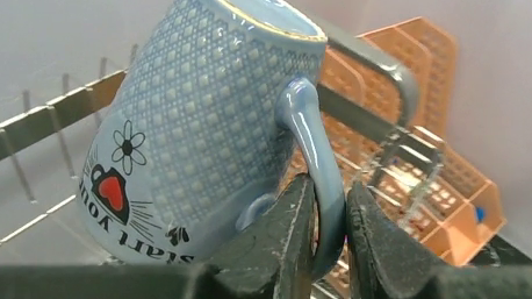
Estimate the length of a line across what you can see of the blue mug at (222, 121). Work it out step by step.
Real span ≈ 6.8 cm
Edge pixels: (107, 112), (323, 130)
Span in the image = √((323 - 107)² + (130 - 112)²) = 217 px
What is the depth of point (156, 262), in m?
0.139
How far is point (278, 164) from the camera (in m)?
0.147
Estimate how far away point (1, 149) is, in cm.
29.2
